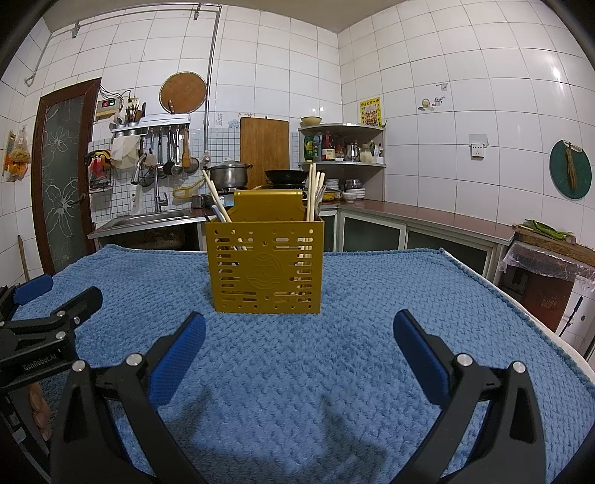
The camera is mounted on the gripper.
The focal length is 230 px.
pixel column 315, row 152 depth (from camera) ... 187 cm
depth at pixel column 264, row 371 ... 21 cm
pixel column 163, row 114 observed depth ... 124 cm
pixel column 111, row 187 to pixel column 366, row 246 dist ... 178 cm
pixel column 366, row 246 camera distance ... 140 cm
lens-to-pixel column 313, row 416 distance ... 15 cm
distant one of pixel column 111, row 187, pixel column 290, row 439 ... pixel column 111, row 187
